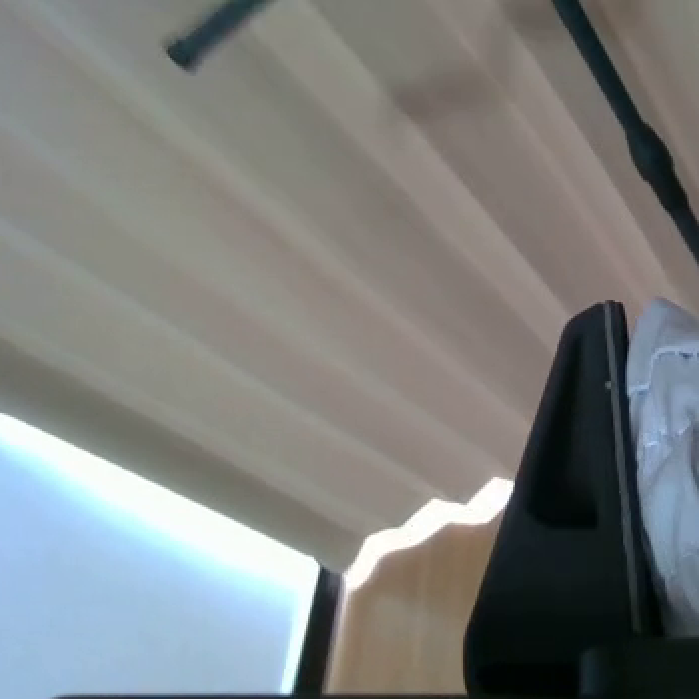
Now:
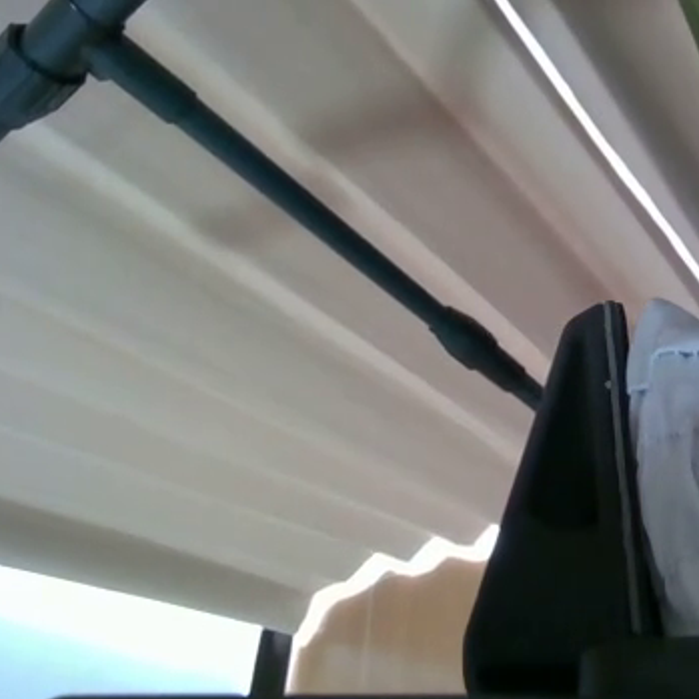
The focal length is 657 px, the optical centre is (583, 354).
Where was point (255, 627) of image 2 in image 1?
[312, 561]
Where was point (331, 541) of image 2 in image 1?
[401, 475]
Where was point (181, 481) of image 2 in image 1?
[281, 391]
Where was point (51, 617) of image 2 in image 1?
[140, 523]
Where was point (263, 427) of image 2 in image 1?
[374, 332]
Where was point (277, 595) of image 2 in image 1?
[335, 538]
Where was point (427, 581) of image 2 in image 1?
[485, 533]
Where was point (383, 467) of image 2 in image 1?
[471, 387]
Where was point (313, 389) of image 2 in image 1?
[430, 291]
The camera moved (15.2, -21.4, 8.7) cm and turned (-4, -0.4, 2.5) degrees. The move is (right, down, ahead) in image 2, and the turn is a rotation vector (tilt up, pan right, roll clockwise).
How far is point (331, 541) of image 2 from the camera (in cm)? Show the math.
Same point in image 1: (401, 475)
Lens distortion: small
Corrected for the turn = (401, 475) rotated by (4, 0.4, -2.5) degrees = (412, 436)
Disparity in y = 436 − 541 = -105 px
Pixels from centre = 436 − 354 = 82 px
Depth = (focal length × move down − pixels from centre × move ahead) / disparity = (657 × (-21.4) − 82 × 8.7) / (-105) = (-14059.8 − 713.4) / (-105) = -14773.2 / (-105) = 140.7 cm
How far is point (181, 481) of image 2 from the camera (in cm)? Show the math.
Same point in image 1: (281, 391)
Lens distortion: small
Corrected for the turn = (281, 391) rotated by (4, 0.4, -2.5) degrees = (288, 358)
Disparity in y = 358 − 481 = -123 px
Pixels from centre = 358 − 354 = 4 px
Depth = (focal length × move down − pixels from centre × move ahead) / disparity = (657 × (-21.4) − 4 × 8.7) / (-123) = (-14059.8 − 34.8) / (-123) = -14094.6 / (-123) = 114.6 cm
